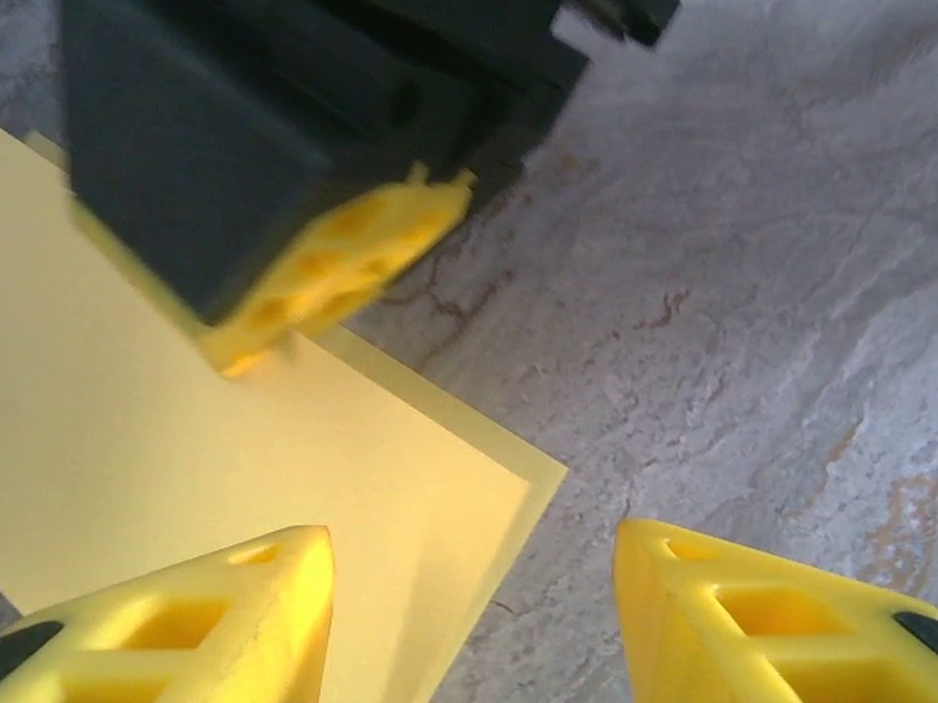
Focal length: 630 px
- How far am I from the yellow paper at 80,495, measured at the fingertips? (Unit: inches)
- Approx. 4.2 inches
